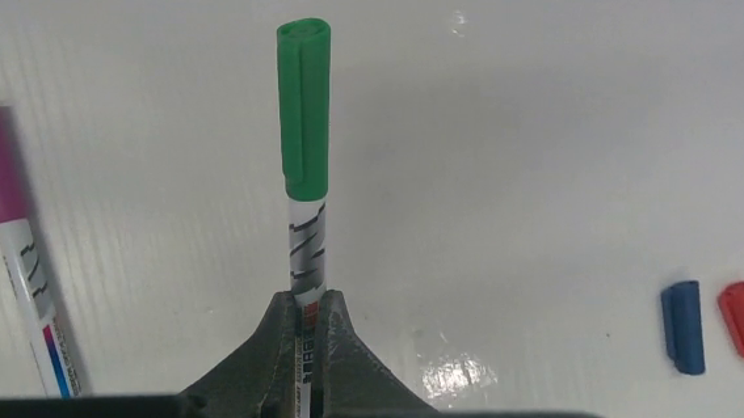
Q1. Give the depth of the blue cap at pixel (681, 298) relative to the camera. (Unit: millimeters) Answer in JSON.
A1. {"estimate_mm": 224}

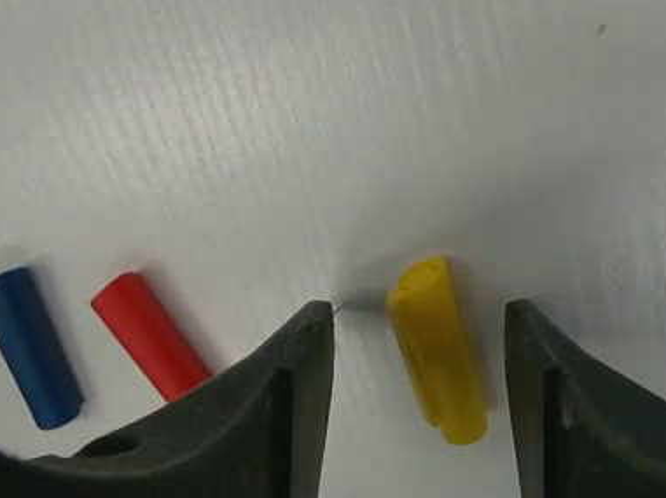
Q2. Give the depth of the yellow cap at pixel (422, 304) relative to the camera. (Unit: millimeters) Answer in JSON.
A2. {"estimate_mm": 146}

